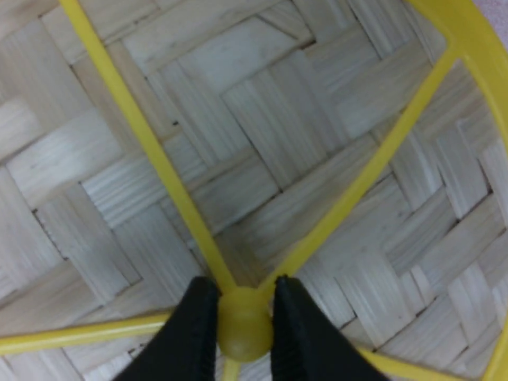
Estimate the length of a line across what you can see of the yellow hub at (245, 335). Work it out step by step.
True size ≈ 1.8 cm
Endpoints: (245, 287), (245, 362)
Size in the image = 362 - 287 = 75 px
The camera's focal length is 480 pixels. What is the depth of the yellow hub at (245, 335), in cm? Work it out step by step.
Distance = focal length · true size / size in the image = 480 · 1.8 / 75 = 11.5 cm
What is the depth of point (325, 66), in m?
0.13
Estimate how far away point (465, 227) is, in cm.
14.8
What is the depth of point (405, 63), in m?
0.14
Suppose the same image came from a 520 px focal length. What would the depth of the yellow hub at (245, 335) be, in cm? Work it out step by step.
Distance = focal length · true size / size in the image = 520 · 1.8 / 75 = 12.5 cm
